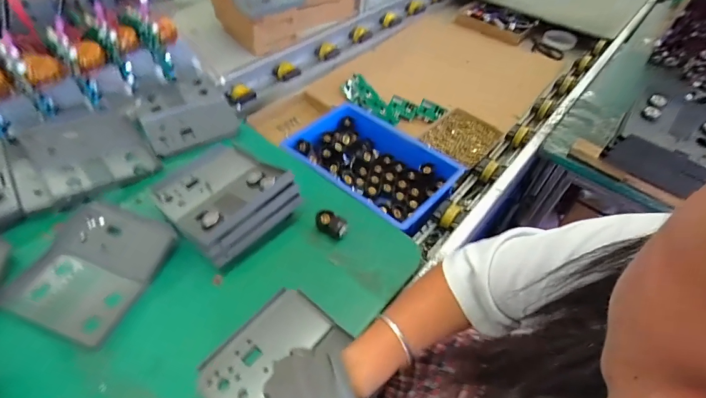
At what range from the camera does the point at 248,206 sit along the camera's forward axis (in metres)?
0.517

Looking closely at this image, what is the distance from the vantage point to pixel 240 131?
0.701m

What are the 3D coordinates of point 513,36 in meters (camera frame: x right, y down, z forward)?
(0.521, -0.527, 1.188)

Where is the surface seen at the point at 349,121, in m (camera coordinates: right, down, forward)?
(-0.007, -0.167, 0.791)

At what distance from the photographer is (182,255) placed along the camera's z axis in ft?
1.680

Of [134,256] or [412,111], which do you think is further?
[412,111]

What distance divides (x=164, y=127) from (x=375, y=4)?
2.775 ft

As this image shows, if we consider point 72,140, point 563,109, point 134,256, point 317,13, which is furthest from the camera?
point 317,13

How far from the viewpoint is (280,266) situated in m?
0.521

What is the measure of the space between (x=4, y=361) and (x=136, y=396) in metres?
0.157

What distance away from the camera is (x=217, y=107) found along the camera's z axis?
718 mm

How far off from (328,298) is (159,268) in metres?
0.236

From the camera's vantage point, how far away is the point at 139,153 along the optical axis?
0.637m

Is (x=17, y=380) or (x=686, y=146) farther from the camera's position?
(x=686, y=146)

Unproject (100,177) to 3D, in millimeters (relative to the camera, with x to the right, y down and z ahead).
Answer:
(-409, -35, 593)

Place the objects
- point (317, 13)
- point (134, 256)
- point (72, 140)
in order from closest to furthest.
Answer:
point (134, 256) → point (72, 140) → point (317, 13)

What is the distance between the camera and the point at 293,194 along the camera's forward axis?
1.797 ft

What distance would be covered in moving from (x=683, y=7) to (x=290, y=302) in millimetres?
1370

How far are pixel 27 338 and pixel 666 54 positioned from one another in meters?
1.515

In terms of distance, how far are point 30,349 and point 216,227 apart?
244mm

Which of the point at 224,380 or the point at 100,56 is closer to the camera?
the point at 224,380

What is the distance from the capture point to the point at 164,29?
718 mm

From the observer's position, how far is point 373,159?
0.765 m
